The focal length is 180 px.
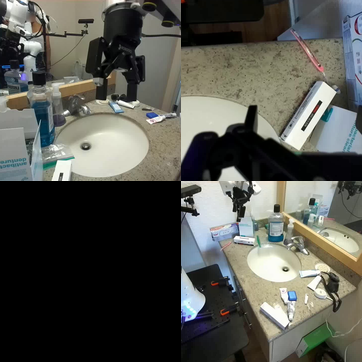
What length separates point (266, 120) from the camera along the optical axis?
1.404 ft

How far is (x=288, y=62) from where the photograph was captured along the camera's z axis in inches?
16.93

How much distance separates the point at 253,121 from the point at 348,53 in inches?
15.67

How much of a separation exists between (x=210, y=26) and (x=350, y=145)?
111.6cm

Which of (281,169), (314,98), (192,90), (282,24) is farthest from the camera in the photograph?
(282,24)

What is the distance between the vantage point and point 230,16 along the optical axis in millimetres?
434

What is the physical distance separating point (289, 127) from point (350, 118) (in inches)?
5.11

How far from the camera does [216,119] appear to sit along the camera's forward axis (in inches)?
15.93

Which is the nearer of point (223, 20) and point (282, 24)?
point (223, 20)

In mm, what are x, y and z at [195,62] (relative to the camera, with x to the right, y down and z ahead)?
(-155, -58, 377)

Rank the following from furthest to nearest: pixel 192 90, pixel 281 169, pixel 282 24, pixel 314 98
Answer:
pixel 282 24
pixel 314 98
pixel 192 90
pixel 281 169

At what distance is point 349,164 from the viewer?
8.8 centimetres

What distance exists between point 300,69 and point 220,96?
196mm

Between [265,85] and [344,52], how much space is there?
0.730ft

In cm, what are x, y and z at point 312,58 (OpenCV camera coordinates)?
(9.8, -7.6, 44.2)

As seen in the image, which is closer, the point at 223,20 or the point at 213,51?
the point at 213,51

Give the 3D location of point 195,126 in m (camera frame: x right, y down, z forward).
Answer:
(-0.162, 0.076, 0.395)

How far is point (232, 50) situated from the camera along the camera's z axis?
395mm

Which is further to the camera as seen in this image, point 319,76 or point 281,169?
point 319,76

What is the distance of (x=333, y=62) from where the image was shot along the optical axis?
0.462m

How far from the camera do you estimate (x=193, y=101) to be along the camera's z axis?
0.385m

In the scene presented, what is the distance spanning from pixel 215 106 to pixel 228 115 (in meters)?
0.035

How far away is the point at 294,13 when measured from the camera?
1208 millimetres
